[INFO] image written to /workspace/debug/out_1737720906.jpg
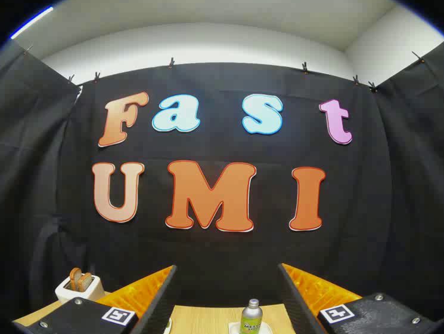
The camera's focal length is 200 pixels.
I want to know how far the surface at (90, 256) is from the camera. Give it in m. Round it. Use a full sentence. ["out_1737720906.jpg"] The surface at (90, 256) appears at a camera distance of 0.75 m.
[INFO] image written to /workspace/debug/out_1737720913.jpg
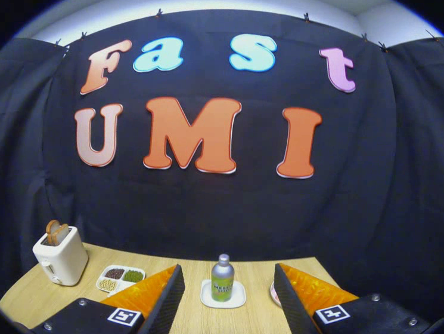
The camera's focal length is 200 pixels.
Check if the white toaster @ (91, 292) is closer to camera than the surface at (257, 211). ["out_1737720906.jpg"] Yes.
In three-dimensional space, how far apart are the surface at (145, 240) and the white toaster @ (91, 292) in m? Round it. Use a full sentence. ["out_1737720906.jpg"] As the crow flies, the surface at (145, 240) to the white toaster @ (91, 292) is 0.39 m.
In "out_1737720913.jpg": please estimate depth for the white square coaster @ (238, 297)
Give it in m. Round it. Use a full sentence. Relative to the camera, the white square coaster @ (238, 297) sits at a depth of 0.45 m.
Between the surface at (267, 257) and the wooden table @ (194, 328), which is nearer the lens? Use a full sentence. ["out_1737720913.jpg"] Of the wooden table @ (194, 328) and the surface at (267, 257), the shallower in depth is the wooden table @ (194, 328).
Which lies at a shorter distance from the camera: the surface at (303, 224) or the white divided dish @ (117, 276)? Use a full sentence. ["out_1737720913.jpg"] Between the surface at (303, 224) and the white divided dish @ (117, 276), the lens is nearest to the white divided dish @ (117, 276).
